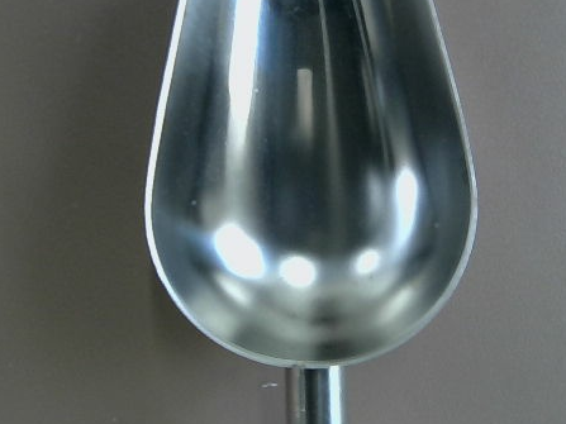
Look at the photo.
> depth check: the surface at (394, 38) beyond the surface at (493, 203)?
No
> What distance separates the surface at (481, 403) from the camera?
21.8 cm
> How far from the surface at (394, 38) is the surface at (207, 358)?
13.2 cm
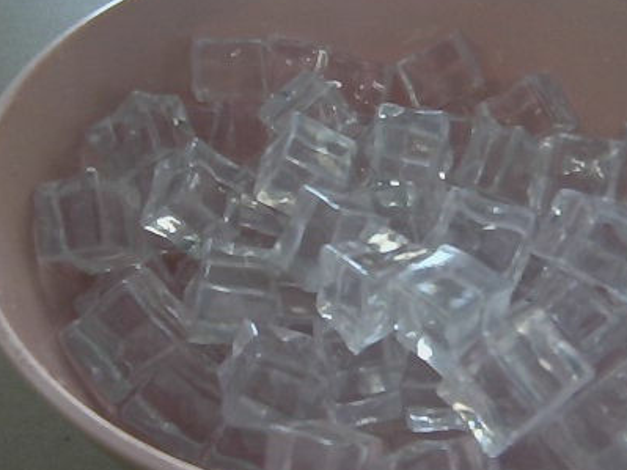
> depth check: the surface at (106, 170) beyond the surface at (110, 370)?
Yes
> What distance separates the surface at (619, 60) from the camera?
24.0 cm
> How far from the surface at (568, 49) is the surface at (110, 370)?
18.3 cm
